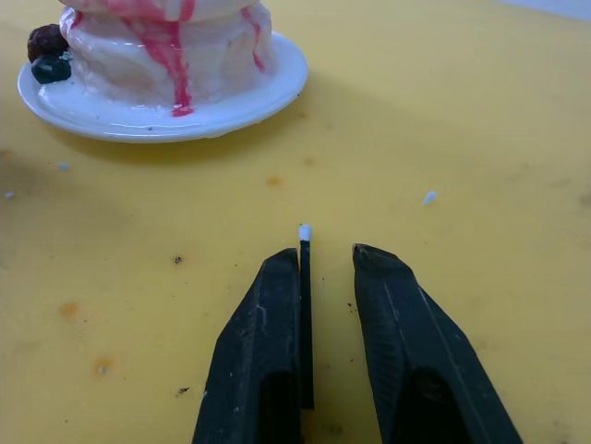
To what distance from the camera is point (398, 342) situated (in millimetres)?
65

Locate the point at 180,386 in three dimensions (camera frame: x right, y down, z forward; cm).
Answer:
(-2.5, 3.6, 7.8)

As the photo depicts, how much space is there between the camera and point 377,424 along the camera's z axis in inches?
2.87

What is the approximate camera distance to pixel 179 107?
0.433 ft

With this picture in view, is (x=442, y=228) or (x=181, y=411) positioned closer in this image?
(x=181, y=411)

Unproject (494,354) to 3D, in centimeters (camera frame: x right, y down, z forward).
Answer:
(4.8, 3.2, 8.5)

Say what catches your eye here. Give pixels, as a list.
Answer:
- match [305,315]

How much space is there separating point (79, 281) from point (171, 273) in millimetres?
24

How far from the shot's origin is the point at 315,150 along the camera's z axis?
0.465 ft

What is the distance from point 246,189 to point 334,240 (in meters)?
0.037

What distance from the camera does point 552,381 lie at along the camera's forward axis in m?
0.082

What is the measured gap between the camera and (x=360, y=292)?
88 millimetres

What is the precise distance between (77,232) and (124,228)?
0.044 ft

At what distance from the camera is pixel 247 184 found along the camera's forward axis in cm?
12.6

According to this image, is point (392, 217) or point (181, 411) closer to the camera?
point (181, 411)

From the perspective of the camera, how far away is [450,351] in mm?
64

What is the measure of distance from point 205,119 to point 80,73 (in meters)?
0.056

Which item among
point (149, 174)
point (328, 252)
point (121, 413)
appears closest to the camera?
point (121, 413)
